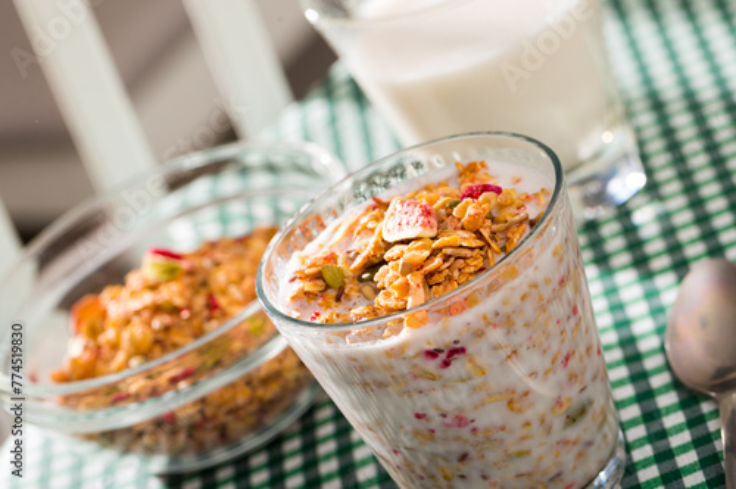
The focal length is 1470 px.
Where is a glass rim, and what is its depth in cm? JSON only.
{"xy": [430, 302], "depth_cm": 35.5}
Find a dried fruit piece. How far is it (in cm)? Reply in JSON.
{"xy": [409, 221], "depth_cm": 38.3}
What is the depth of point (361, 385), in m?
0.381
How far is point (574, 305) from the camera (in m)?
0.389
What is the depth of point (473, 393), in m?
0.373
